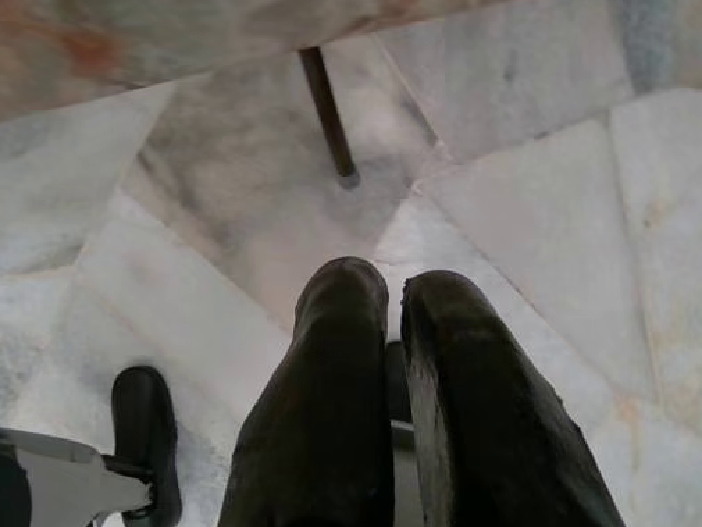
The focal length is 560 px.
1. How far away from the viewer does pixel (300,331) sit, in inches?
3.2 in.
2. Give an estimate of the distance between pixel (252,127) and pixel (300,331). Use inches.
24.6 in.
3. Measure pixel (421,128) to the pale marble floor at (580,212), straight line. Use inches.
8.2 in.
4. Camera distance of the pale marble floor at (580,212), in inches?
25.6 in.
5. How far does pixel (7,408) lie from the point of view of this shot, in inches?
26.9 in.
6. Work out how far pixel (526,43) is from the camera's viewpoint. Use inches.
25.8 in.
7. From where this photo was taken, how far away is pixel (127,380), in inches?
25.7 in.
